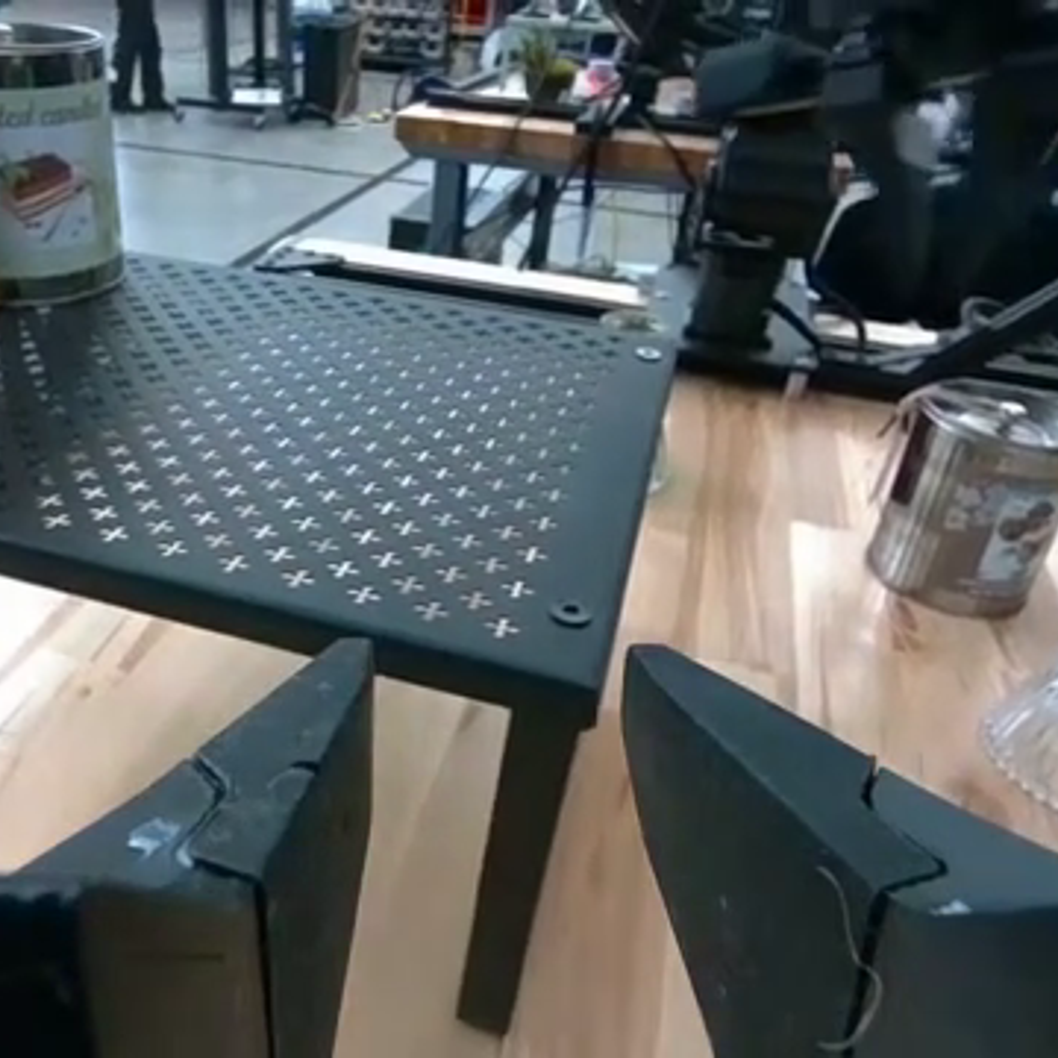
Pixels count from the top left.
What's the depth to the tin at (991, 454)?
17.4 inches
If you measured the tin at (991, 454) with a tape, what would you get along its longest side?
4.7 inches
